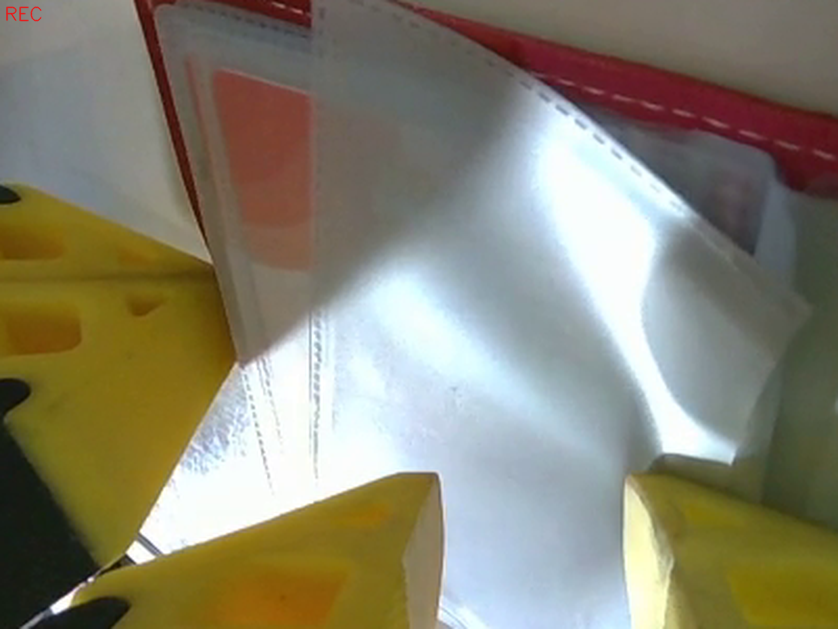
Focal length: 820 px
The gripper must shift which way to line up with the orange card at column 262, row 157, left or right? left
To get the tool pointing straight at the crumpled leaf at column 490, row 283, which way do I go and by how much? left: 0.5 cm, up: 2.5 cm
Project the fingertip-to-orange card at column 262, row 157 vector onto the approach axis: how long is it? roughly 2.7 cm
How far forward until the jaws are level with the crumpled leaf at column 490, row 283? roughly 0.9 cm
